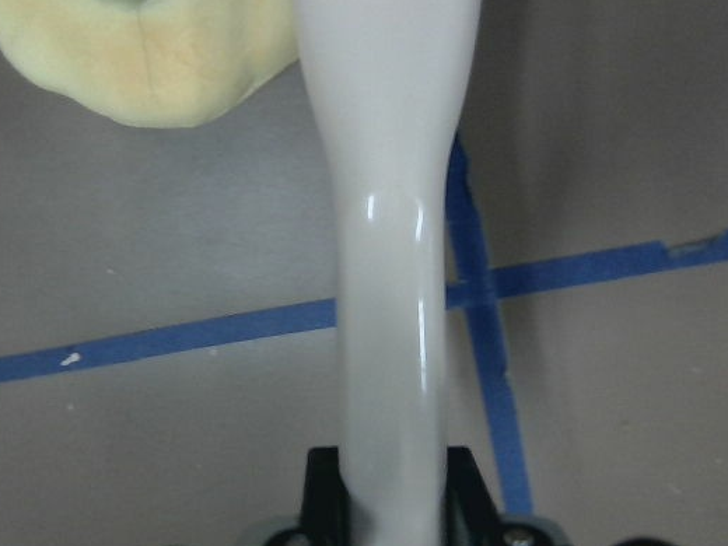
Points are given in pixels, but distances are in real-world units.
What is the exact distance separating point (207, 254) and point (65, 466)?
10.9cm

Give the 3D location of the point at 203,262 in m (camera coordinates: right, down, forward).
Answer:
(-0.051, -0.003, 0.206)

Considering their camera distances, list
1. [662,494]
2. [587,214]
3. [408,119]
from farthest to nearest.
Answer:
[662,494] → [587,214] → [408,119]

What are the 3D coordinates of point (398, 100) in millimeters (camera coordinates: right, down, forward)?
(6, -32, 121)

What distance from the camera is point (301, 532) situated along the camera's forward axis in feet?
0.385

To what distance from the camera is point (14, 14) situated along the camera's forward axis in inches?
6.17

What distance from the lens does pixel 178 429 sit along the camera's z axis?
23.2 cm

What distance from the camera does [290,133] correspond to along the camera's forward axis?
18.8 centimetres

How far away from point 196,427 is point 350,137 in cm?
14.6

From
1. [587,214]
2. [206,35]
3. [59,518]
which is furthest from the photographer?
[59,518]

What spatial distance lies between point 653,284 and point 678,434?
54 millimetres

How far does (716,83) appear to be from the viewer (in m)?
0.173

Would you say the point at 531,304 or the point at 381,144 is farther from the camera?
the point at 531,304

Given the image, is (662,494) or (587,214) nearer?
(587,214)

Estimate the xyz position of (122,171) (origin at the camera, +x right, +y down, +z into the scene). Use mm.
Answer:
(-75, -31, 197)

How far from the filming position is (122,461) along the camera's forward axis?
240mm

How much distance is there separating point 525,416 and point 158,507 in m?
0.141

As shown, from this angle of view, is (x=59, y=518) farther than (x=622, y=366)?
Yes

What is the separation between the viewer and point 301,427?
22.7cm

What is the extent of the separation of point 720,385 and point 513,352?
0.209 feet

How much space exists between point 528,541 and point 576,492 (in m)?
0.123

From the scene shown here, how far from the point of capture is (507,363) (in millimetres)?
210

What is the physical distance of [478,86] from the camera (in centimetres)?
17.8
